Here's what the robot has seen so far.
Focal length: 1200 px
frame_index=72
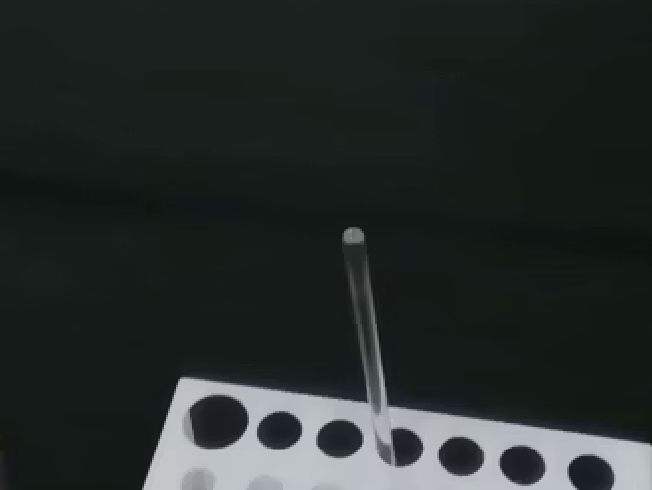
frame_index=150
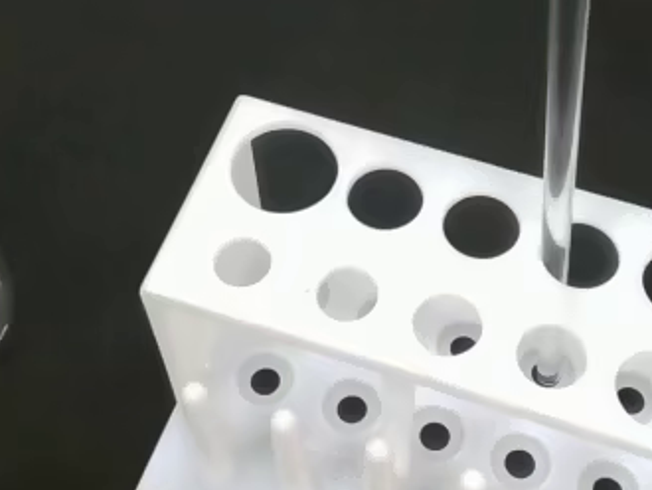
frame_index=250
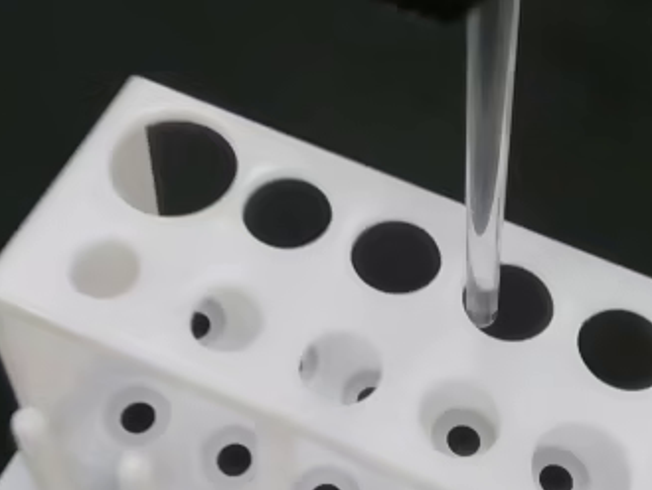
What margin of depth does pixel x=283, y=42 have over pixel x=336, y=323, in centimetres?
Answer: 15.3cm.
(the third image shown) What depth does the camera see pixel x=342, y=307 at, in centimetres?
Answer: 27.8cm.
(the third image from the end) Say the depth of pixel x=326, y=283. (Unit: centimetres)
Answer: 73.4cm.
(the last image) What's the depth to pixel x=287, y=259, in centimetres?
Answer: 28.3cm.
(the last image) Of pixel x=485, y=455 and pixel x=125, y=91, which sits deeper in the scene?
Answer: Pixel x=125, y=91.
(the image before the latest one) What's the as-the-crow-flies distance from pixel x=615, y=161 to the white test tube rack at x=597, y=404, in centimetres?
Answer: 16.0cm.
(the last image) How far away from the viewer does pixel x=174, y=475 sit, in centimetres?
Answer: 34.3cm.
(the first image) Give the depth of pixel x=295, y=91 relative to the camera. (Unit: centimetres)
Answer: 84.0cm.
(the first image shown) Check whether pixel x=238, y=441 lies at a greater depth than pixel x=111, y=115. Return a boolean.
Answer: False
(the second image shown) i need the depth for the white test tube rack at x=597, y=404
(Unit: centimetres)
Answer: 30.7cm.
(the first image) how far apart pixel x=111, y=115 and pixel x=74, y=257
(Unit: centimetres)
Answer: 12.3cm.
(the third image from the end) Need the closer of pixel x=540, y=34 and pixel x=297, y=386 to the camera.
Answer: Pixel x=297, y=386.
